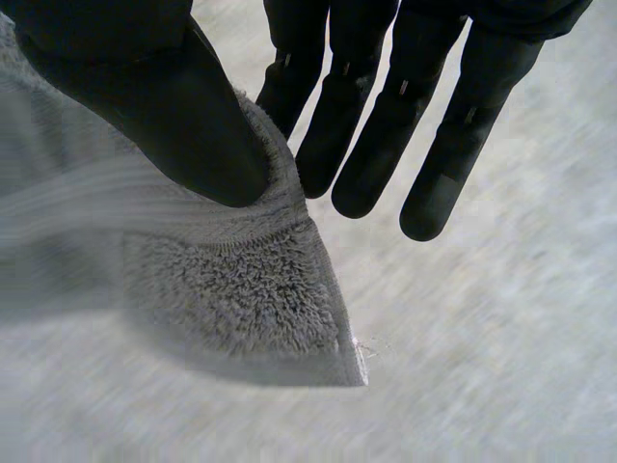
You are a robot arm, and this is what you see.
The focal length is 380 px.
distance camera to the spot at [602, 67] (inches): 30
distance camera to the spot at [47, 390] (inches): 19
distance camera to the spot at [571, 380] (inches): 26
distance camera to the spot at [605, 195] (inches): 28
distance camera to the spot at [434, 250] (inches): 25
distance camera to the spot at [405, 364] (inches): 23
